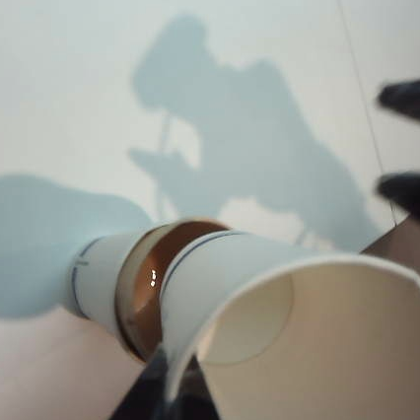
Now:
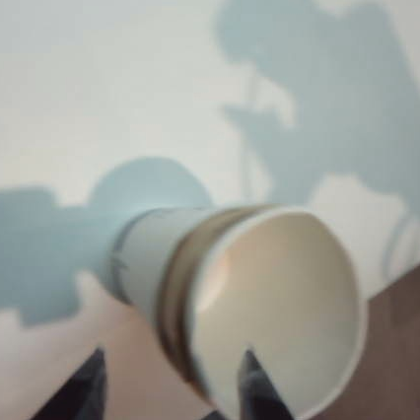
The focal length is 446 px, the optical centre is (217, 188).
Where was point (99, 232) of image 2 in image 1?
[58, 253]
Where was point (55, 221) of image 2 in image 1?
[21, 244]
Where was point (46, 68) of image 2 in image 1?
[14, 120]
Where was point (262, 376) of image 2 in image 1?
on the gripper
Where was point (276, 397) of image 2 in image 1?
on the gripper
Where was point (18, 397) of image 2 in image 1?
out of view
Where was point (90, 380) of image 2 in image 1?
on the gripper
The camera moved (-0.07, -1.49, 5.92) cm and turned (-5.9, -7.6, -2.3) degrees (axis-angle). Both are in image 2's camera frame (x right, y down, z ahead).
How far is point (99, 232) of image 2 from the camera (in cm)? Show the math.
Same point in image 1: (58, 253)
Lens distortion: small
Corrected for the turn = (58, 253) rotated by (5.9, 7.6, 2.3) degrees = (122, 200)
Disparity in y = 200 - 232 = -32 px
Pixels from centre = 200 - 188 = 12 px
Depth = (focal length * move down - pixels from centre * move ahead) / disparity = (446 * (-1.49) - 12 * 5.92) / (-32) = (-664.54 - 71.04) / (-32) = -735.58 / (-32) = 23.0 cm
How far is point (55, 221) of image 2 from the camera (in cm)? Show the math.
Same point in image 1: (21, 244)
Lens distortion: small
Corrected for the turn = (21, 244) rotated by (5.9, 7.6, 2.3) degrees = (88, 190)
Disparity in x = 88 - 55 = 33 px
Pixels from centre = 88 - 217 = -129 px
Depth = (focal length * move right - pixels from centre * move ahead) / disparity = (446 * (-0.07) - (-129) * 5.92) / 33 = (-31.22 - (-763.68)) / 33 = 732.46 / 33 = 22.2 cm
